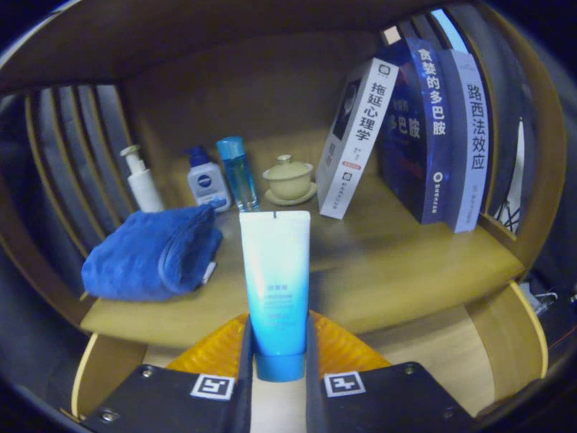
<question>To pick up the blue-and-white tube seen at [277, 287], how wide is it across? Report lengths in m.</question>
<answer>0.033</answer>
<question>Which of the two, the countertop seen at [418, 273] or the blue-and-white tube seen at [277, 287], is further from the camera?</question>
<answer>countertop</answer>
